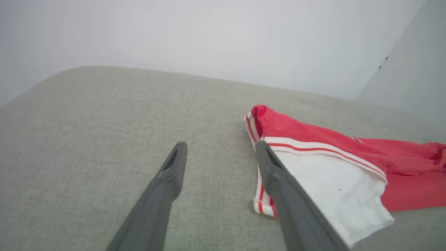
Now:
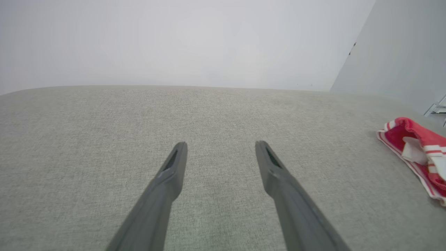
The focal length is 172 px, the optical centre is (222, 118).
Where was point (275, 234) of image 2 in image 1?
hidden
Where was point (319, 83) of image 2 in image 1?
[346, 91]
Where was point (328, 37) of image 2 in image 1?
[360, 48]
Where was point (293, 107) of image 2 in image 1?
[317, 107]
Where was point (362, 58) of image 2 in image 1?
[393, 73]
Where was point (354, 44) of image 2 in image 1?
[387, 57]
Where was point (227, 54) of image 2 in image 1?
[261, 54]
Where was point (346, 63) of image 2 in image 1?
[376, 75]
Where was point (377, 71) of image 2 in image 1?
[407, 87]
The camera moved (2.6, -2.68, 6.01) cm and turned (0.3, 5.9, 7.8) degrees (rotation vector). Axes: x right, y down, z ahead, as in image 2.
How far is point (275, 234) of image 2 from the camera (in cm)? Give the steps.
Same point in image 1: hidden, so can't triangulate
Depth by eye ≈ 15.2 cm
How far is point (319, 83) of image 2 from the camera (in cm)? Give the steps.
Same point in image 1: (346, 91)
Lens distortion: small
Corrected for the turn = (346, 91) rotated by (-0.3, -5.9, -7.8) degrees = (316, 79)
Disparity in y = 79 - 83 = -4 px, too small to triangulate
Depth by eye ≈ 69.8 cm
